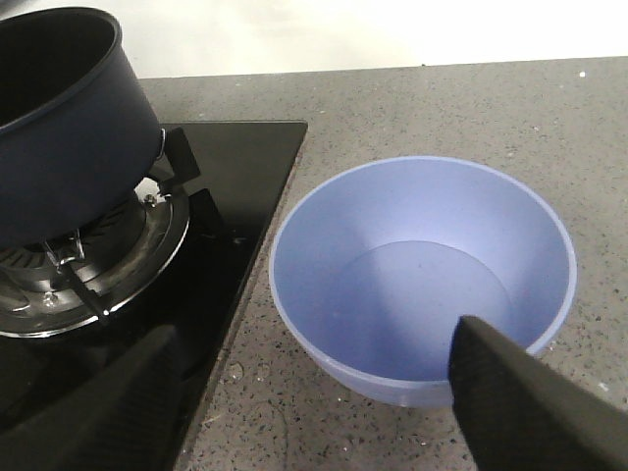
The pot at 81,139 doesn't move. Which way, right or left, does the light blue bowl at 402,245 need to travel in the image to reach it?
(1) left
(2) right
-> (1)
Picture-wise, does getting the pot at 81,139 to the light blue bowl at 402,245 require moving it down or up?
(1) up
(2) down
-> (2)
